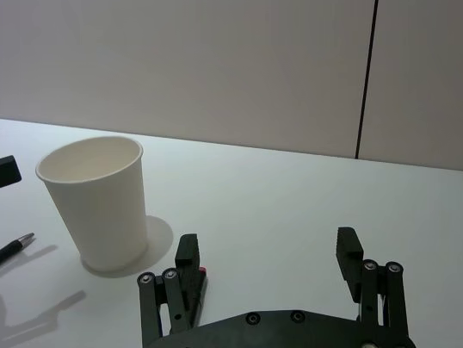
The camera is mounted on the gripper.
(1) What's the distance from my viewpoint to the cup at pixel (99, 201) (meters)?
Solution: 0.278 m.
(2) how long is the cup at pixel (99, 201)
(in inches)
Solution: It measures roughly 5.4 in.
